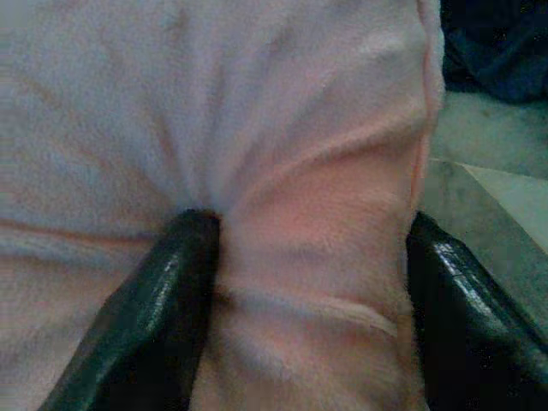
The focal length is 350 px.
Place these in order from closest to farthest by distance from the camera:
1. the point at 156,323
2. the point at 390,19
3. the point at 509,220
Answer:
the point at 156,323 → the point at 390,19 → the point at 509,220

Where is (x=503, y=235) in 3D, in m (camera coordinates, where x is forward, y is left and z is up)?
(0.403, -0.269, -0.039)

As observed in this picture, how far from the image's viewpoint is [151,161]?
0.296 feet

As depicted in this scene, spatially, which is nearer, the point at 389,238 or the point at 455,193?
the point at 389,238

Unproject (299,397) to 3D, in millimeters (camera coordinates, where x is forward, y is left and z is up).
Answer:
(64, -5, -36)

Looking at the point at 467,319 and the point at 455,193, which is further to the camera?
the point at 455,193

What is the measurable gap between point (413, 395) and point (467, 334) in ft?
0.060

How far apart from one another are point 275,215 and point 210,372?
0.127 feet

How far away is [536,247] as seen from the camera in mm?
390

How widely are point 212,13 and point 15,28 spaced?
0.160 feet

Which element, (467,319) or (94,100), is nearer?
(467,319)

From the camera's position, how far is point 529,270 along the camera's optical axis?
380 mm

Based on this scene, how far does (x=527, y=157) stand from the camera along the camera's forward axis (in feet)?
1.425

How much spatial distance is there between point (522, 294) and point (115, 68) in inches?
17.22

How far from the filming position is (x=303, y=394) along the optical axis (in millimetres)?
64

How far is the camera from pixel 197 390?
0.076m

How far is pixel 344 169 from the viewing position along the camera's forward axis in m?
0.079

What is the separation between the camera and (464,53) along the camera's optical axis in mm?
470

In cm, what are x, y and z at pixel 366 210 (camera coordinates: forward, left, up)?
(7.5, -2.0, -0.2)

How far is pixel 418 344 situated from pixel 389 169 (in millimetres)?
39

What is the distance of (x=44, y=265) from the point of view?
0.084 meters

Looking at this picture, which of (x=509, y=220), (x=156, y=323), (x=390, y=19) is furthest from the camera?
(x=509, y=220)
